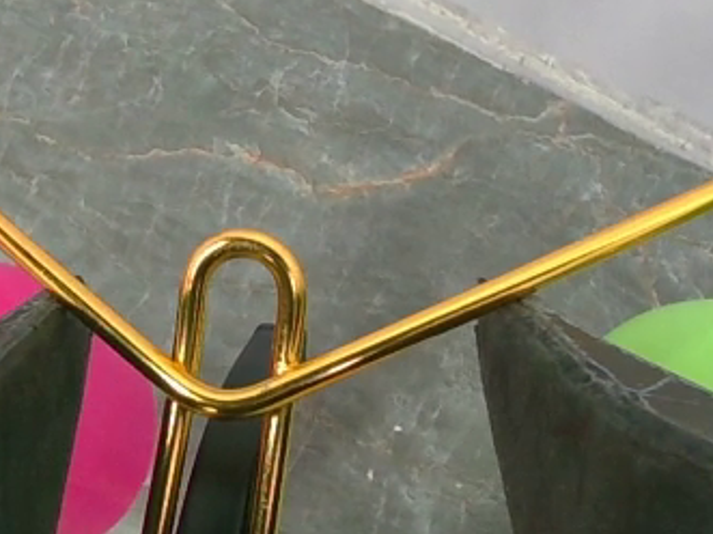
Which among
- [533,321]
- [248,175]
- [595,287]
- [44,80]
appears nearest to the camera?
[533,321]

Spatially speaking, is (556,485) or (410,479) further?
(410,479)

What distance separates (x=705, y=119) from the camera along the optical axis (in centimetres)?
40.7

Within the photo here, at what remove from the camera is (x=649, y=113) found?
16.72 inches

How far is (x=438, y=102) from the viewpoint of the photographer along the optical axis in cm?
45.2

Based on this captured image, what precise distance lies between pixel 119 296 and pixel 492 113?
0.217 metres

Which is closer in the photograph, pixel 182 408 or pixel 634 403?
pixel 634 403

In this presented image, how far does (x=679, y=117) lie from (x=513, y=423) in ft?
1.076

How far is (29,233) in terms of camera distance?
0.439m

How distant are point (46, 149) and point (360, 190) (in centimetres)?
17.9

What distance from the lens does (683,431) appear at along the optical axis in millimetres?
86

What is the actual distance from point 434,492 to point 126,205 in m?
0.213

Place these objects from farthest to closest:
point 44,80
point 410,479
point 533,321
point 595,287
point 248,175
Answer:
1. point 44,80
2. point 248,175
3. point 595,287
4. point 410,479
5. point 533,321

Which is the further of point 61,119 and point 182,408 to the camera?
point 61,119

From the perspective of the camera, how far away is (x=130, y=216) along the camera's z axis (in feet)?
1.442

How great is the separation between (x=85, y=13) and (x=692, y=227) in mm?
359

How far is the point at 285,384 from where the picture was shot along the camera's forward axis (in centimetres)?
12.6

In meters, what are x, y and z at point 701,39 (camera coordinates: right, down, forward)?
(0.147, -0.098, 0.366)

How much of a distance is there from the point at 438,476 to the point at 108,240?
0.670ft

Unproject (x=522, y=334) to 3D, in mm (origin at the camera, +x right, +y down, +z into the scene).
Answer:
(24, 10, 126)

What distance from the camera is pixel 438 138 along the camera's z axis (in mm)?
444

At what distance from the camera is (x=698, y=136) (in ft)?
1.371

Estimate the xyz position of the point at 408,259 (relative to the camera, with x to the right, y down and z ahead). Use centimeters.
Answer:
(2.5, -0.4, 42.2)
